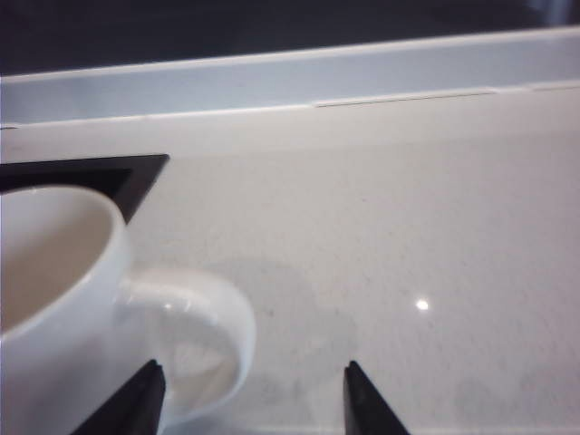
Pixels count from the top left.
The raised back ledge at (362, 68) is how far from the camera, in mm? 439 millimeters
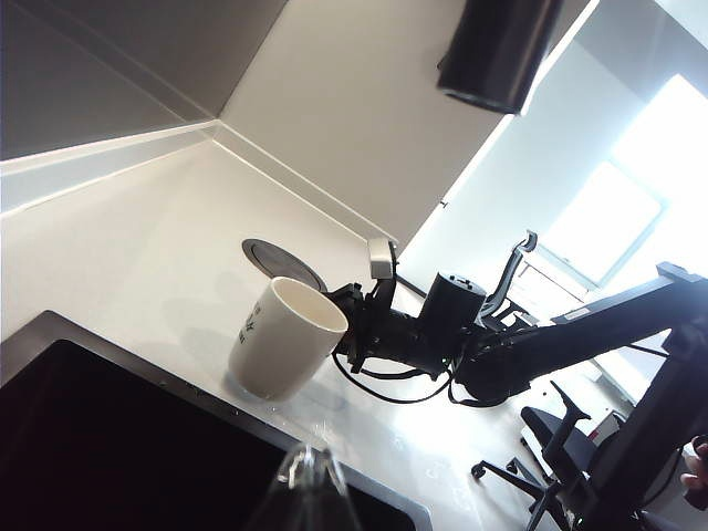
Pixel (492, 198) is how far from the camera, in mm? 3702 millimeters
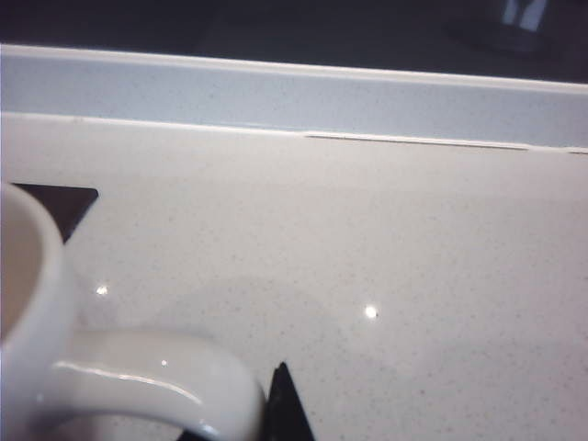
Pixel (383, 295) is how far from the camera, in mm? 221 millimeters
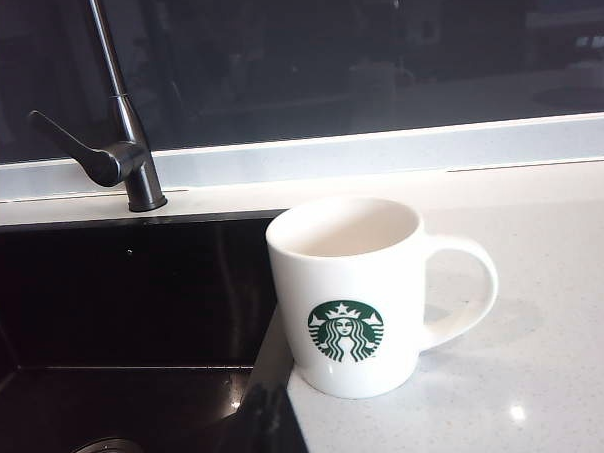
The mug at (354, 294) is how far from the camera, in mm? 225 millimeters
